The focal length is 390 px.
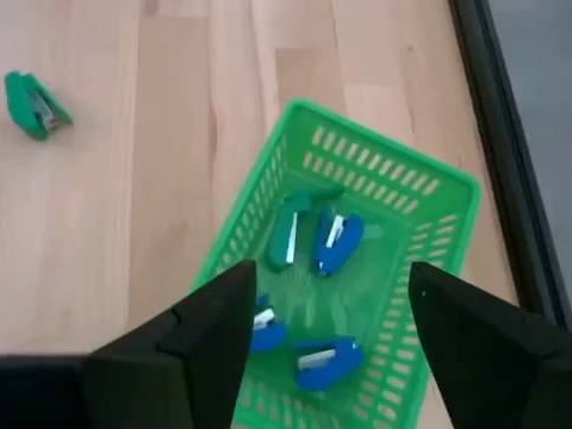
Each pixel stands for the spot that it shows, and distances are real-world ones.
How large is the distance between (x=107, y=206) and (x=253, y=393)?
0.14 m

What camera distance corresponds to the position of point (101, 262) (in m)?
0.23

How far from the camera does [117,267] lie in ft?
0.74

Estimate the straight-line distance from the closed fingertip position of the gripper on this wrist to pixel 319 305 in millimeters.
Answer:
125

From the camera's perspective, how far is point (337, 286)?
9.16 inches

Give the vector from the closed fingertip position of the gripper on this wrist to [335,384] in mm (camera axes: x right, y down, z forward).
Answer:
(13, 76, 106)

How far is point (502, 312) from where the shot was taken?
0.235 feet

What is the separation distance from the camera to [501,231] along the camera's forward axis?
0.26 m

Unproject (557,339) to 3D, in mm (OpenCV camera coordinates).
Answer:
(45, 21, 62)

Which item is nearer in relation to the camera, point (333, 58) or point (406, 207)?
point (406, 207)

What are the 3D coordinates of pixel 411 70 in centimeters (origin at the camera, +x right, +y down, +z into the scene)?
(9.5, -10.8, 28.6)

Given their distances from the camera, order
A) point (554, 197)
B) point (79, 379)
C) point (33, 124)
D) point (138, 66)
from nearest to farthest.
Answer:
1. point (79, 379)
2. point (33, 124)
3. point (138, 66)
4. point (554, 197)

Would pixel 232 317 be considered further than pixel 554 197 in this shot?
No

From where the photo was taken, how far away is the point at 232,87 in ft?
0.87

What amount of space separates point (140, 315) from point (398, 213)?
0.542 feet

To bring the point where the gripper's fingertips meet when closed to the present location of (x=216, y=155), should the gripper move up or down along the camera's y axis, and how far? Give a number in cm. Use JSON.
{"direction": "up", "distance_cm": 5.6}

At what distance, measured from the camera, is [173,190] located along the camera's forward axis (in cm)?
24.1

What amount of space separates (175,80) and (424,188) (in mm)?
177

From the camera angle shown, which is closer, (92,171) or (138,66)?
(92,171)

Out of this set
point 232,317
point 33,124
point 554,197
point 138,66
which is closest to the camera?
point 232,317

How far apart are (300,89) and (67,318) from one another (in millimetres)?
202

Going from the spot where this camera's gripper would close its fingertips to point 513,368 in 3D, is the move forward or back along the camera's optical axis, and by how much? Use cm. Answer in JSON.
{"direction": "back", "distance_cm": 4.7}

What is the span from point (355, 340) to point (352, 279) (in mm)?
38

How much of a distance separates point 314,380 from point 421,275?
0.13 metres

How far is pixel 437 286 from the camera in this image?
0.285 feet

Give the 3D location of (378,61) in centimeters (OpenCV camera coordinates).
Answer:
(6.9, -11.4, 28.5)

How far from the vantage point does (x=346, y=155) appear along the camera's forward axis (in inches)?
8.68
